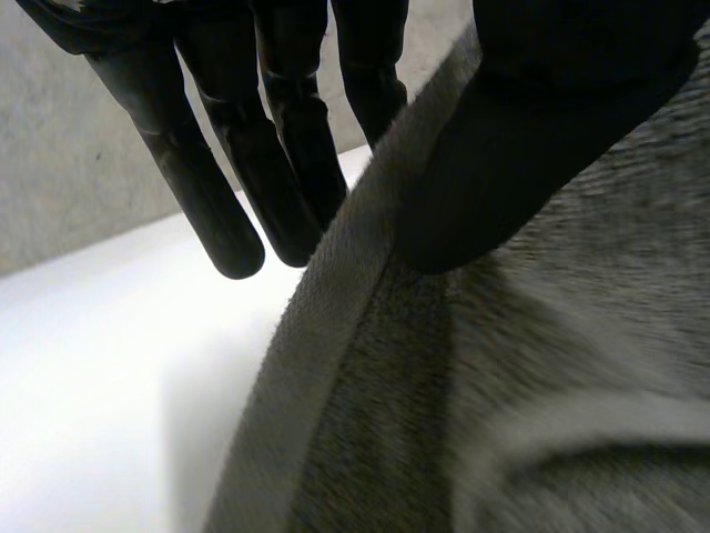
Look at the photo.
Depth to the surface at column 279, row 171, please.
Approximately 13.0 cm.
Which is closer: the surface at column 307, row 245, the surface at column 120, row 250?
The surface at column 307, row 245 is nearer.
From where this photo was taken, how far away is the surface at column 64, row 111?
Close to 51.2 cm.
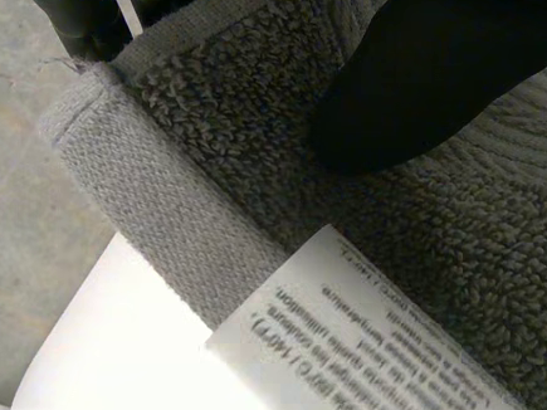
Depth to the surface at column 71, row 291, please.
Approximately 54.0 cm.
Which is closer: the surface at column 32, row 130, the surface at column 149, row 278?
The surface at column 149, row 278 is nearer.
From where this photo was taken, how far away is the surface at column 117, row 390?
Close to 34.7 cm.
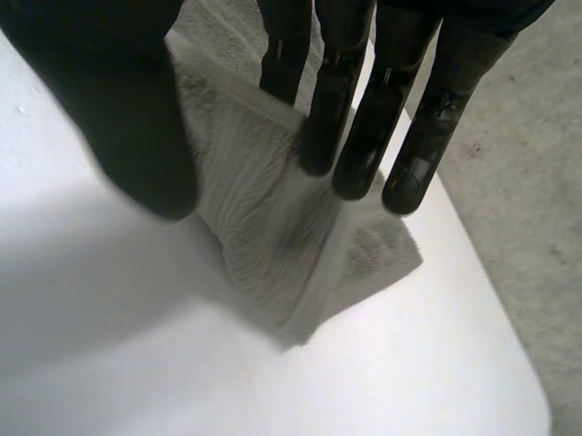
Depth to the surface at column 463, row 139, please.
Approximately 62.1 cm.
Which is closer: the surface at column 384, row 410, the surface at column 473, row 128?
The surface at column 384, row 410 is nearer.
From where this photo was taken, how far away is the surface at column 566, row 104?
Close to 52.5 cm.
